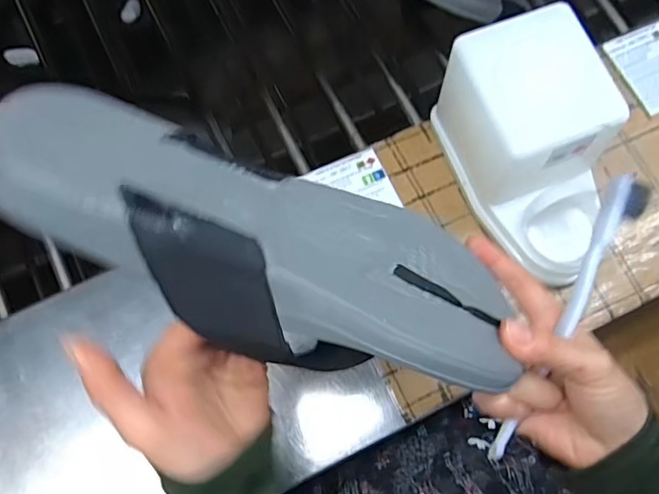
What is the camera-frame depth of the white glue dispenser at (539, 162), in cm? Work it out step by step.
Edges: (454, 42), (577, 274)
Physical span parallel to the image plane ~ 21.0 cm
Span in pixels = sqrt((577 - 454)**2 + (274 - 42)**2) = 263 px
Focal length ~ 520 px
Distance from the camera = focal length * physical span / span in pixels = 520 * 21.0 / 263 = 41.5 cm
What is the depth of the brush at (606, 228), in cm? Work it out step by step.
Edges: (637, 180), (494, 462)
Physical span parallel to the image plane ~ 17.8 cm
Span in pixels = sqrt((637 - 494)**2 + (462 - 180)**2) = 316 px
Distance from the camera = focal length * physical span / span in pixels = 520 * 17.8 / 316 = 29.3 cm
